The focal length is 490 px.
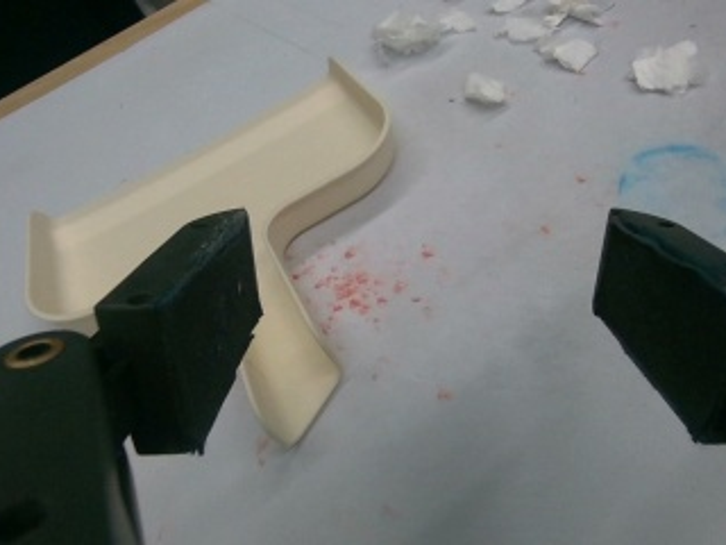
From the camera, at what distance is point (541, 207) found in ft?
0.62

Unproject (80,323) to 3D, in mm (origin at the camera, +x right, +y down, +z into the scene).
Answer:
(-113, 20, 205)

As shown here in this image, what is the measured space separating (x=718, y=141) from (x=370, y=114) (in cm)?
15.1

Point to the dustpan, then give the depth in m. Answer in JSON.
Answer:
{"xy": [262, 194], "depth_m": 0.243}

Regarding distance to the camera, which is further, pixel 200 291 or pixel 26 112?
pixel 26 112

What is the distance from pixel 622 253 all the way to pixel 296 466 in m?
0.12

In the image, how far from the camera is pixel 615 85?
0.22 m

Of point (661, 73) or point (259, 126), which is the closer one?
point (661, 73)

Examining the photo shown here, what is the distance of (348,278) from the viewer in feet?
0.65

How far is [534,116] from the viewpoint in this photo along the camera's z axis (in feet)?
0.73

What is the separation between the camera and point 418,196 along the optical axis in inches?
8.39

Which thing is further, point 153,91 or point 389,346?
point 153,91

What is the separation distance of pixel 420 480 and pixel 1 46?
184.9 cm

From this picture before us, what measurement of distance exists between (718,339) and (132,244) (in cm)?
24.3

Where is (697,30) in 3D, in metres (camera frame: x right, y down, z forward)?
(0.162, -0.117, 0.225)

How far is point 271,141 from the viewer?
0.876ft

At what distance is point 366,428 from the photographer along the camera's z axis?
0.523 feet

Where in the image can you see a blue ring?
(686, 182)

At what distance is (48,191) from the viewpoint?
0.985ft
